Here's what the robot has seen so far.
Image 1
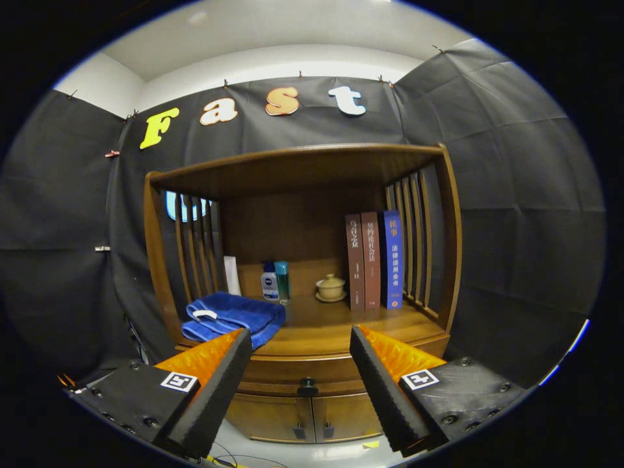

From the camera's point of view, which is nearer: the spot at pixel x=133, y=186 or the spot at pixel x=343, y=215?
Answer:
The spot at pixel x=343, y=215
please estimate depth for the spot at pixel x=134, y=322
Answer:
85.6 cm
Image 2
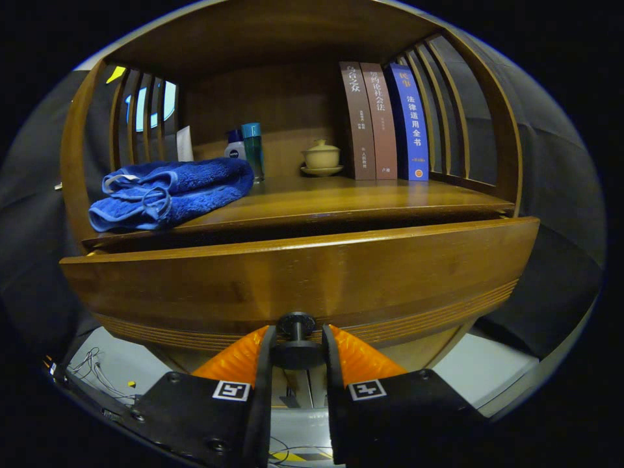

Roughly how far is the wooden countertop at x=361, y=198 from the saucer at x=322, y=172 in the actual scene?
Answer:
21.1 cm
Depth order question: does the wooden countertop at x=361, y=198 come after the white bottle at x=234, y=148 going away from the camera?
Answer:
No
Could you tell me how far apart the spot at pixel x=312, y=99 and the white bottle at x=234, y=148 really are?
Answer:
22.2 cm
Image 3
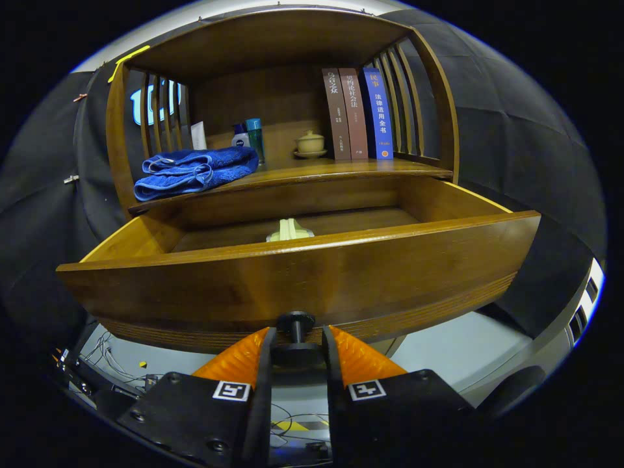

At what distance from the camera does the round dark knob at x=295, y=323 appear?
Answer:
12.6 cm
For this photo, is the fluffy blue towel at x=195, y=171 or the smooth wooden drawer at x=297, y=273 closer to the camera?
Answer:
The smooth wooden drawer
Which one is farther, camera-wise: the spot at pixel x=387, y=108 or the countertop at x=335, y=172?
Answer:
The spot at pixel x=387, y=108
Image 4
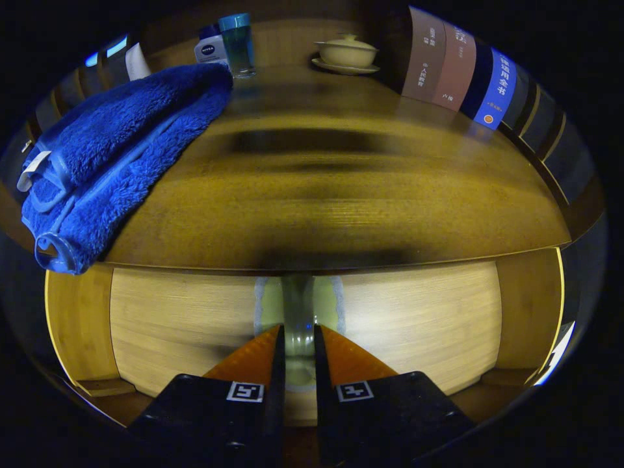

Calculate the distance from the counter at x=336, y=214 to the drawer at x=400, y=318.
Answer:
5.8 cm
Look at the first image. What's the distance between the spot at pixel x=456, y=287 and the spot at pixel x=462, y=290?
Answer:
66.0 cm
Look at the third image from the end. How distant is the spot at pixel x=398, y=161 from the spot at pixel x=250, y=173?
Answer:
24.2 cm
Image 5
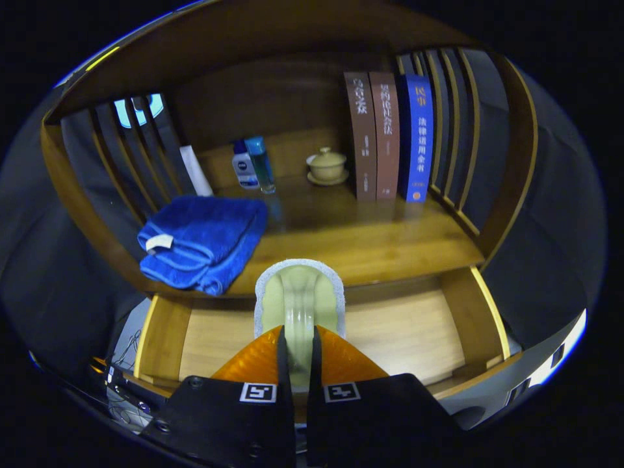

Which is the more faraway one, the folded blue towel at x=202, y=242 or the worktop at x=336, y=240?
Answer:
The worktop
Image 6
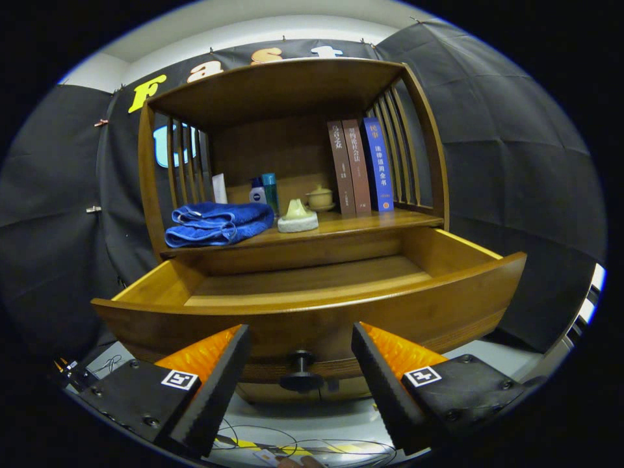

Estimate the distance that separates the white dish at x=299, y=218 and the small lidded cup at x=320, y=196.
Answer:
21.3 cm
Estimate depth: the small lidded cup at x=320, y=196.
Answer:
55.5 cm
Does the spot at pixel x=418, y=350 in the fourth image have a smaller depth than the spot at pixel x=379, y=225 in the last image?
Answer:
Yes
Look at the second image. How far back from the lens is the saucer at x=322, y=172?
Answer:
38.1 cm
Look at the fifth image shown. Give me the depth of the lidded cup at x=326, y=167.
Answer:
38.2 cm
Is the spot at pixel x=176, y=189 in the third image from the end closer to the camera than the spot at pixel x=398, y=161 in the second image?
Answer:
Yes
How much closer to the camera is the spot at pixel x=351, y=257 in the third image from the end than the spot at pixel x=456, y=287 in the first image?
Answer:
21.0 cm
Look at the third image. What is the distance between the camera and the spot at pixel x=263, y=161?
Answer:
49.9 cm
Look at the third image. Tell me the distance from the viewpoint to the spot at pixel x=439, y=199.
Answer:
29.4 cm
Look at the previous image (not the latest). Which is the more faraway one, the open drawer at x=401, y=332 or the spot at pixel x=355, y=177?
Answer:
The spot at pixel x=355, y=177
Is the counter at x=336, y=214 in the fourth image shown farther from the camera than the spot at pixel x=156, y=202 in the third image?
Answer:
No
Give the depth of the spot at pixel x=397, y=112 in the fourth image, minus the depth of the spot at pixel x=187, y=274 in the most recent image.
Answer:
-24.9 cm
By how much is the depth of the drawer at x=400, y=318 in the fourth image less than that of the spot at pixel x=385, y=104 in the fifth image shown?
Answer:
16.3 cm
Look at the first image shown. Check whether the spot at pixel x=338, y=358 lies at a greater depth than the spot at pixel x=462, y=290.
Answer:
No
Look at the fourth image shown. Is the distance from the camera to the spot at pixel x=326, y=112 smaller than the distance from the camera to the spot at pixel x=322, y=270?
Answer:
No
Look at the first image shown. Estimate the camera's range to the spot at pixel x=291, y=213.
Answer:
64.6 cm
